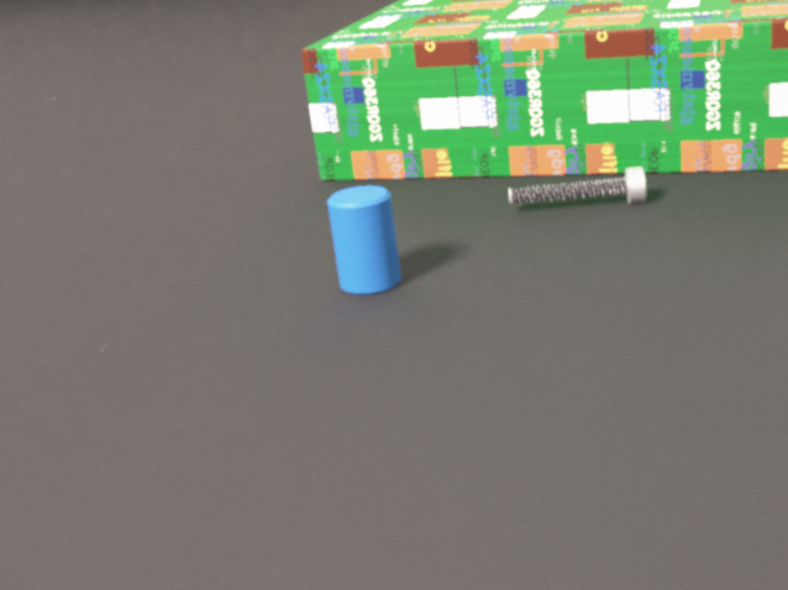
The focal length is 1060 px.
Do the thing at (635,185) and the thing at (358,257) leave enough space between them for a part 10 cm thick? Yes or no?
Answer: no
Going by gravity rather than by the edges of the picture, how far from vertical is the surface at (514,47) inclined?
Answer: 0 degrees
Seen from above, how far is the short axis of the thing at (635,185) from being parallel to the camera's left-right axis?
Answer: 84 degrees
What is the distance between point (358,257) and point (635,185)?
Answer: 10 cm
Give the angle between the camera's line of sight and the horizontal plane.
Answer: 22 degrees
